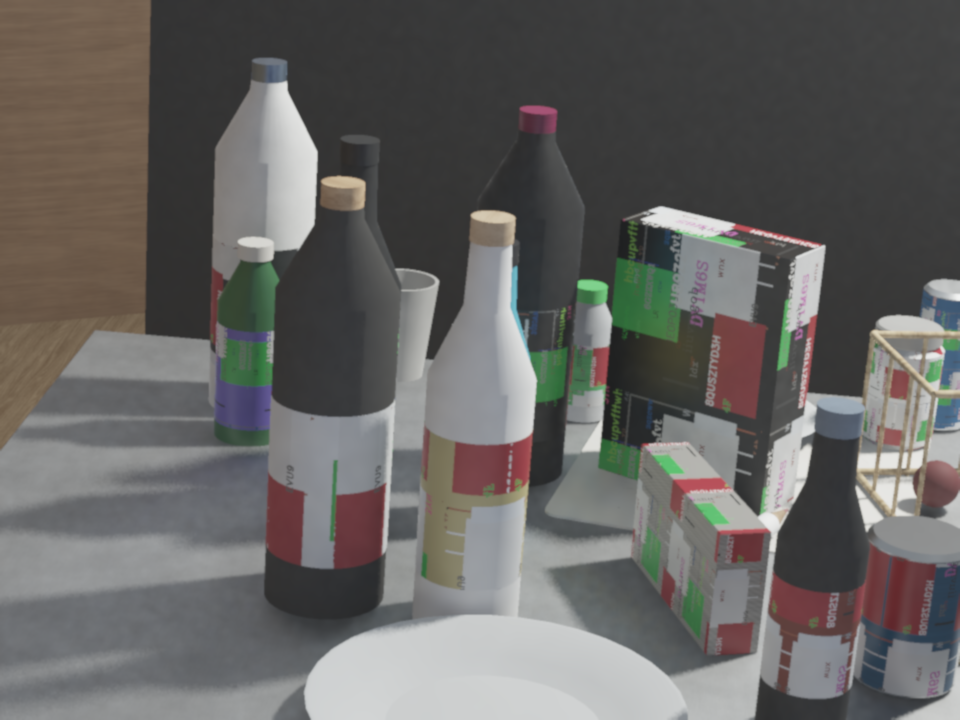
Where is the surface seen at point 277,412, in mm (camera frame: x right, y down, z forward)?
(-142, 37, 1516)

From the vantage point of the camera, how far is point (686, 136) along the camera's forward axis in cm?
228.8

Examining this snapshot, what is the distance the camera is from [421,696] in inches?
56.61

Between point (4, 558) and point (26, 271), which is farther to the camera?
point (26, 271)

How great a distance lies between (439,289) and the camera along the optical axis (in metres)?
2.363

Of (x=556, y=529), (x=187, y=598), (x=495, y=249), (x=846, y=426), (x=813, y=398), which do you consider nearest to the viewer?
(x=846, y=426)

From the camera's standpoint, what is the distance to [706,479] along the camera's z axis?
5.227ft

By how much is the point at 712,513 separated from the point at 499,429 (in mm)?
173

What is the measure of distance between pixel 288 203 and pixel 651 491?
437 millimetres

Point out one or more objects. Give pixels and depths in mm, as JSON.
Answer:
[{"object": "jar", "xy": [901, 382], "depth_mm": 1914}, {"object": "box", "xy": [711, 349], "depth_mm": 1755}]

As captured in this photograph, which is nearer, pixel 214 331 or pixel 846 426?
pixel 846 426

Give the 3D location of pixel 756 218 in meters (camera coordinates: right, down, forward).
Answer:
(0.296, -0.151, 2.311)

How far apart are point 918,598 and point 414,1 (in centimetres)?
103.3

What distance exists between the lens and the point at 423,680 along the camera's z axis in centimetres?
145.8

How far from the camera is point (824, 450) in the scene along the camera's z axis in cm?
135.9

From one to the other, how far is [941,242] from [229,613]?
1059mm

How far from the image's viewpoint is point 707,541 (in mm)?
1524

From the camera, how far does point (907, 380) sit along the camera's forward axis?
191.2cm
